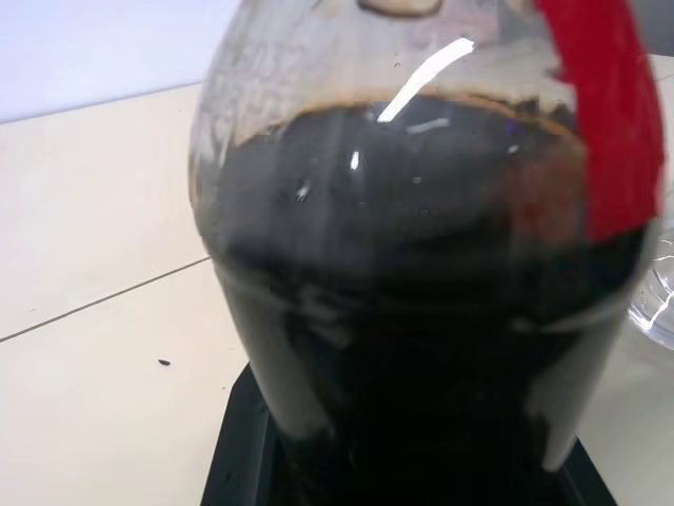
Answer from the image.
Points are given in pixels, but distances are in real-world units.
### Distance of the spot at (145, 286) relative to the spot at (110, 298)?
Approximately 1.8 cm

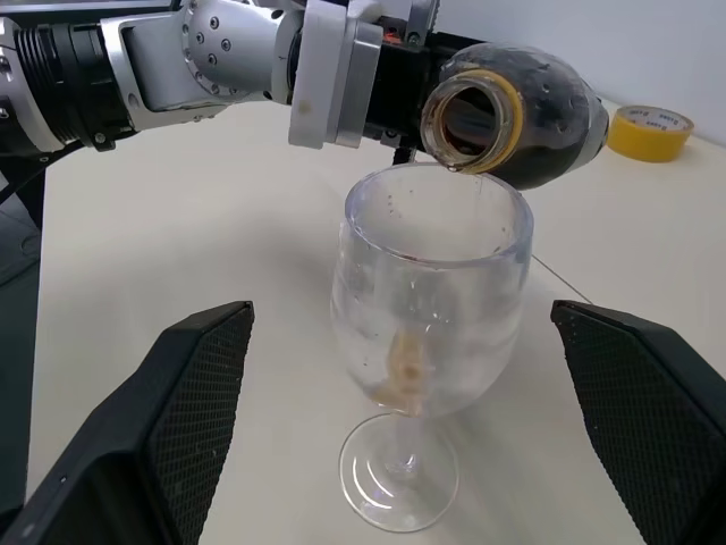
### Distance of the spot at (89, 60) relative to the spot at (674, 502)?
Approximately 27.4 cm

